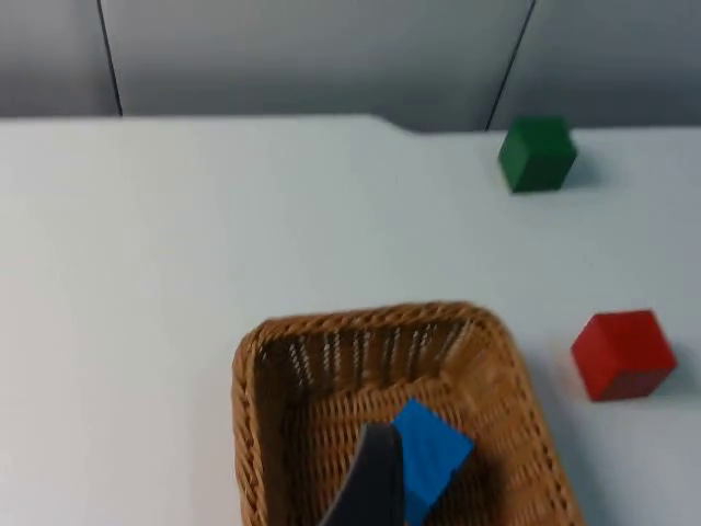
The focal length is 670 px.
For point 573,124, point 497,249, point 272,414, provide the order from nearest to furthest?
point 272,414
point 497,249
point 573,124

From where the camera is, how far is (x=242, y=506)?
15.53 inches

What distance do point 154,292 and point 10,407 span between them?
0.133m

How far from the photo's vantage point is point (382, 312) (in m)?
0.475

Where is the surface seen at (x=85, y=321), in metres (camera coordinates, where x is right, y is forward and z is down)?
(-0.209, 0.527, 0.036)

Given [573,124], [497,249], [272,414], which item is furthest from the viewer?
[573,124]

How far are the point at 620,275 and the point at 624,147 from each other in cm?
17.9

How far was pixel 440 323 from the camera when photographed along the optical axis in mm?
485

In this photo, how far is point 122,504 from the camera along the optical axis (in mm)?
449

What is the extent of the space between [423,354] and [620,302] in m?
0.202

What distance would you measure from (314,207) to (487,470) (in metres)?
0.278

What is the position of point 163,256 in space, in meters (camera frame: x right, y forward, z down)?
(-0.161, 0.570, -0.015)

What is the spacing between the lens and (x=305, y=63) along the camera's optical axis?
0.693 metres

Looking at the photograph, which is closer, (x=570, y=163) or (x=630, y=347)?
(x=630, y=347)

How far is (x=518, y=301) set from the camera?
58.0cm

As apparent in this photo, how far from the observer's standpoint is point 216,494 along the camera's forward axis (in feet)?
1.504

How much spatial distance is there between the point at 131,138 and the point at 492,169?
352mm

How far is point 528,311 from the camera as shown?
0.575 metres

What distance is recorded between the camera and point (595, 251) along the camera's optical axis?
62.3 centimetres

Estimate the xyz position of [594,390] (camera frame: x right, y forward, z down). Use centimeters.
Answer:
(18.6, 52.6, 9.0)

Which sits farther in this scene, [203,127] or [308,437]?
[203,127]

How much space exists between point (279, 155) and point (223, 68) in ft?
0.384
